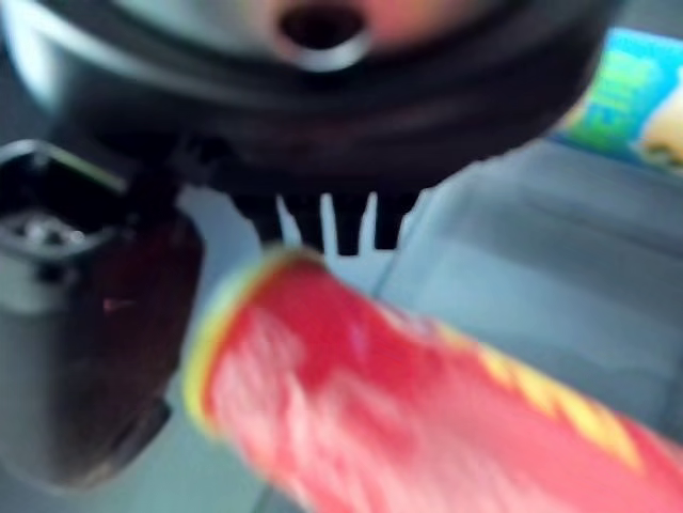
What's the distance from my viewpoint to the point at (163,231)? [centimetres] The camera is 6.4 centimetres from the point at (163,231).
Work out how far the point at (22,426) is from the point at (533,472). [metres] Close to 0.114 metres.
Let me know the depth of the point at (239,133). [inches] Looks like 2.0 inches.
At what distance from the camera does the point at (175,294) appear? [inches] 3.0 inches.
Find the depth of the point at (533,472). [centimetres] Estimated at 6.4 centimetres.
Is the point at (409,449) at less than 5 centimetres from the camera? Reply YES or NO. NO
